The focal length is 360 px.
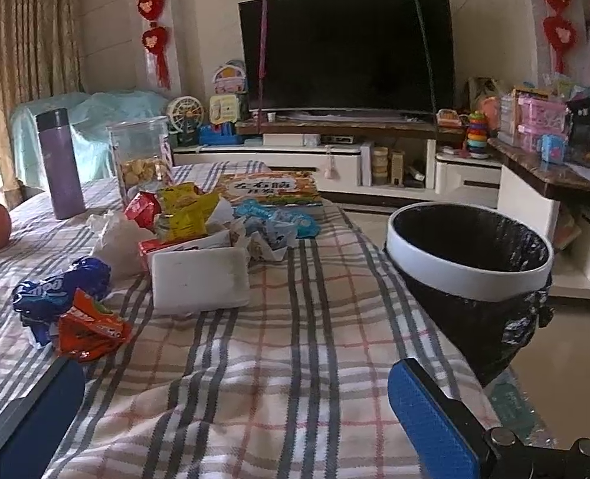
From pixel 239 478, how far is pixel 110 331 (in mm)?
150

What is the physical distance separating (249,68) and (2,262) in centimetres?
187.4

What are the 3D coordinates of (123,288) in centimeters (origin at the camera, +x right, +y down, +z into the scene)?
(-16.8, 4.8, 32.7)

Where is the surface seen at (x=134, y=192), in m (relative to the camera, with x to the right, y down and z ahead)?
(-0.227, -0.069, 0.481)

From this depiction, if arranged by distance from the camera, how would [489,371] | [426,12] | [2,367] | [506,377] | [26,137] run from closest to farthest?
[2,367] < [489,371] < [506,377] < [426,12] < [26,137]

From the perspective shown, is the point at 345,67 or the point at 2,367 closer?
the point at 2,367

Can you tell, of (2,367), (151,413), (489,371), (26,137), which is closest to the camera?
(151,413)

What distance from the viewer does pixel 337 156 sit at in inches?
73.71

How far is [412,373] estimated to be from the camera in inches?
3.78

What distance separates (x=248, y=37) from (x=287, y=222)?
1861 mm

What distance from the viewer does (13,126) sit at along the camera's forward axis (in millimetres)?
1780

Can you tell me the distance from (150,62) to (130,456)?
102.93 inches

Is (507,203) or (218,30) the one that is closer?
(507,203)

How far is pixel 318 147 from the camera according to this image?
1.91 meters

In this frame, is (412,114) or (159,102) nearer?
(412,114)

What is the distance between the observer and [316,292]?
12.33 inches

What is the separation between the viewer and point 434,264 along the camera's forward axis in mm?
313

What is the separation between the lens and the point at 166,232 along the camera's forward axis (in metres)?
0.32

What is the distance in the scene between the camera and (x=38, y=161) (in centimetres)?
188.6

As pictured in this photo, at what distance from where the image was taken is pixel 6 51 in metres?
1.63

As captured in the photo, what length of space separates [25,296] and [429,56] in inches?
78.02

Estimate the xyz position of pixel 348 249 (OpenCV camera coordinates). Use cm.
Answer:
(5.7, 1.1, 37.9)

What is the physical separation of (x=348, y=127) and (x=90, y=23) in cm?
227.2
